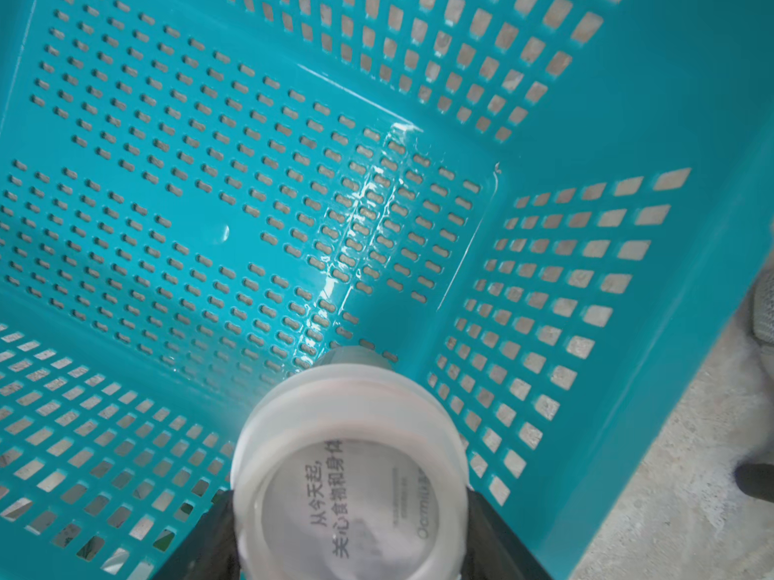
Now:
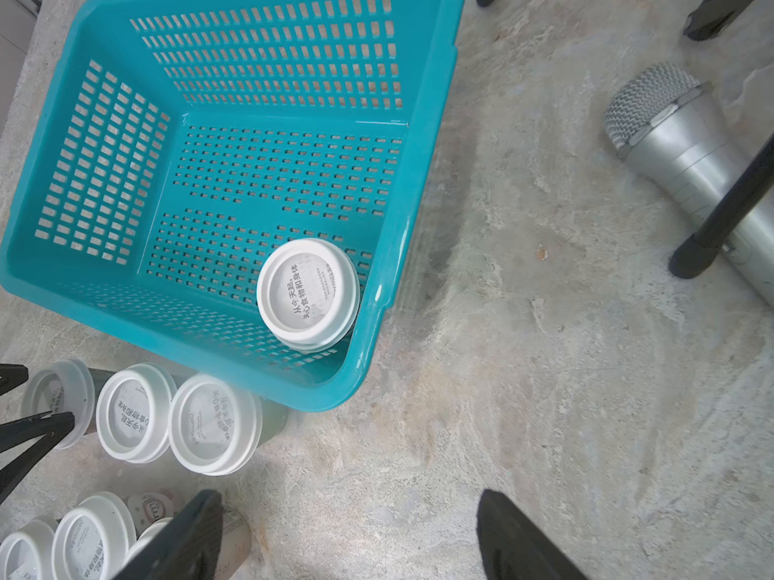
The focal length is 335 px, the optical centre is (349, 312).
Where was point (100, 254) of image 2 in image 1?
out of view
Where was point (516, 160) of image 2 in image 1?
hidden
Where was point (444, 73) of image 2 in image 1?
[731, 284]
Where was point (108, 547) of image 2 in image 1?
out of view
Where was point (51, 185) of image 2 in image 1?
out of view
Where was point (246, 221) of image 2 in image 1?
[190, 236]
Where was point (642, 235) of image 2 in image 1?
[724, 429]
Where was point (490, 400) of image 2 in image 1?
hidden
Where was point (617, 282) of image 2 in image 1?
[678, 473]
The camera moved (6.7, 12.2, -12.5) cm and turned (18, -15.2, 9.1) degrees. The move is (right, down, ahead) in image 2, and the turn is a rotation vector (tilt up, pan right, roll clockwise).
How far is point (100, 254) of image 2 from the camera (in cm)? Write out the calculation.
Same point in image 1: out of view, so can't triangulate
Depth by eye ≈ 34.5 cm
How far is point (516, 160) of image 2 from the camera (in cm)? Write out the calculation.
Same point in image 1: hidden, so can't triangulate
Depth by eye ≈ 26.7 cm
